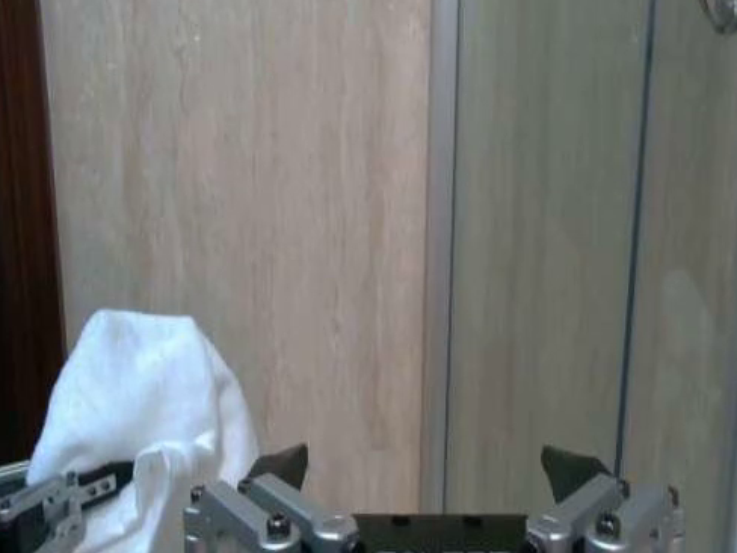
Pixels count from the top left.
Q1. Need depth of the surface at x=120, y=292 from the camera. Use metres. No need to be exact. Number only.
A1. 0.65

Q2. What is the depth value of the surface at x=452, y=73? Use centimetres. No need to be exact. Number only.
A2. 67

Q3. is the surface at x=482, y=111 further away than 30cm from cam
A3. Yep

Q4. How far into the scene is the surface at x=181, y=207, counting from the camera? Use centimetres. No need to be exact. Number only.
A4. 65

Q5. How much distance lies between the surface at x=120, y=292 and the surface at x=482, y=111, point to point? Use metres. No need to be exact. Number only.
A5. 0.49

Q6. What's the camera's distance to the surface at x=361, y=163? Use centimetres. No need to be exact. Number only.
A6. 71

